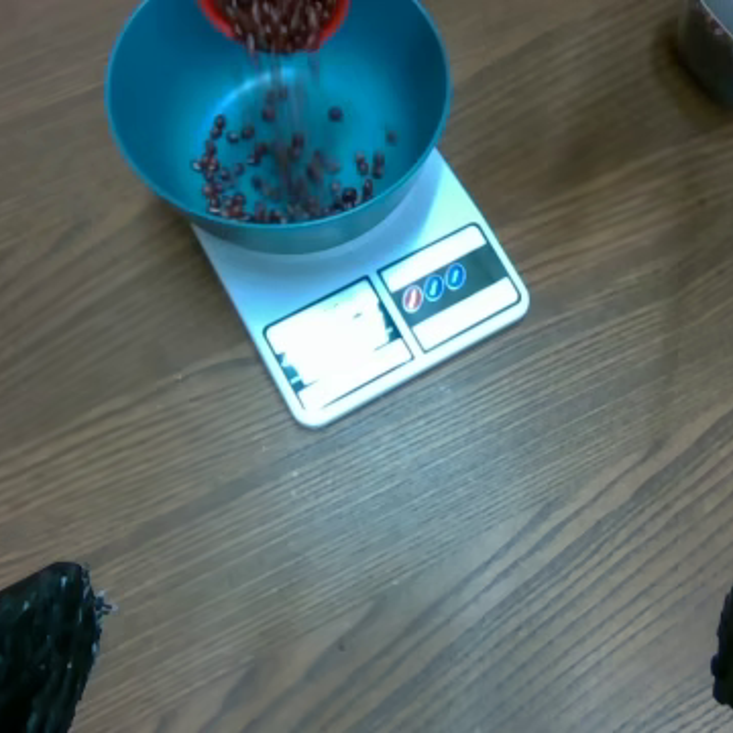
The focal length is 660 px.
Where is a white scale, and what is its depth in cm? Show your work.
Position in the image: (361, 312)
Edge pixels: (250, 332), (476, 212)
Size in the image = √((476 - 250)² + (332 - 212)²) = 256 px
Physical size ≈ 15.0 cm
Depth = focal length × physical size / size in the image = 660 × 15.0 / 256 = 38.7 cm
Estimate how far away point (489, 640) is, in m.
0.343
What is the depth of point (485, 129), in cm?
44.0
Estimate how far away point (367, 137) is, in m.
0.387
